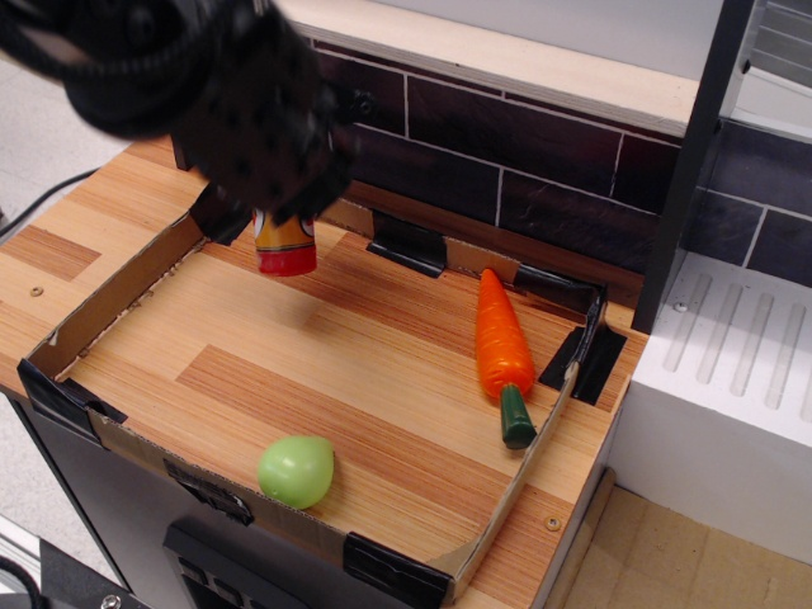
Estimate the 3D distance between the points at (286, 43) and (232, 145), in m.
0.037
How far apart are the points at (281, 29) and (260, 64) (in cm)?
1.1
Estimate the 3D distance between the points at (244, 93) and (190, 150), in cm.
3.9
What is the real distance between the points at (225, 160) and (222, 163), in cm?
0.1
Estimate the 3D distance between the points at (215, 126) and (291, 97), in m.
0.027
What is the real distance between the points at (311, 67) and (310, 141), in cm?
4.0
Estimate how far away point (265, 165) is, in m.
0.253
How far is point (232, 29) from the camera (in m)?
0.204
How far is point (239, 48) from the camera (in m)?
0.207
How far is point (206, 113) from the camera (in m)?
0.214
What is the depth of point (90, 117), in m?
0.205
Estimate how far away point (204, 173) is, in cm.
23.8
